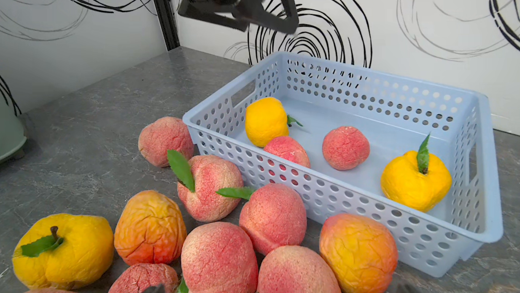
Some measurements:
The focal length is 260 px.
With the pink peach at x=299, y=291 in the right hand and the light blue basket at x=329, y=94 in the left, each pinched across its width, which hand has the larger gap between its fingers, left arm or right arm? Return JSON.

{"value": "left arm"}

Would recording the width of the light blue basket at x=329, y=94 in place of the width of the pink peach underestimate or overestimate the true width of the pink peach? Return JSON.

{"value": "overestimate"}

